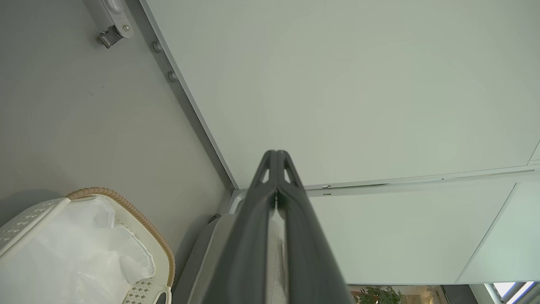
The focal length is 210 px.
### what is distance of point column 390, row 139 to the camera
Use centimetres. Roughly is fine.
~71cm

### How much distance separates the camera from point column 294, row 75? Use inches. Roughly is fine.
~25in

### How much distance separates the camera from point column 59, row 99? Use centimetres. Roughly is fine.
~40cm

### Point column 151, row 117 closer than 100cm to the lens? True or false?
true

